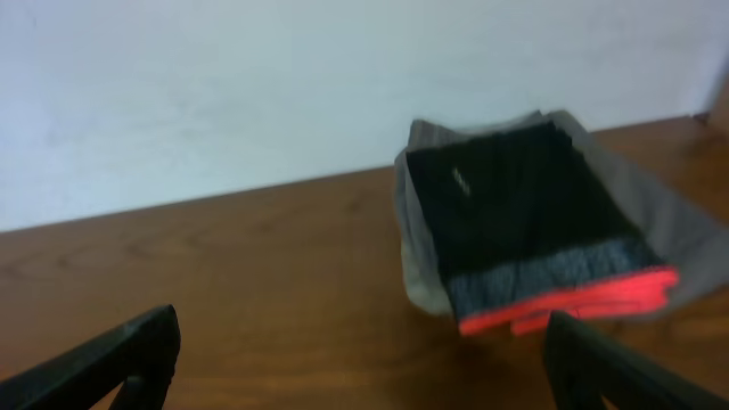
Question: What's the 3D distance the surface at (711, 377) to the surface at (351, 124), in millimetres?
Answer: 473 millimetres.

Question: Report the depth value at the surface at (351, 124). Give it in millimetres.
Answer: 558 millimetres.

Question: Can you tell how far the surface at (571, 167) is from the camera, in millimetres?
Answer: 396 millimetres.

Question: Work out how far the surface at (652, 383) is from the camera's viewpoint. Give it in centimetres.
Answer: 6.2 centimetres.

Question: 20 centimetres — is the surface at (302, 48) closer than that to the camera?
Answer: Nope.

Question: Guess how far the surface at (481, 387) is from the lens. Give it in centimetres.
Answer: 31.9 centimetres.

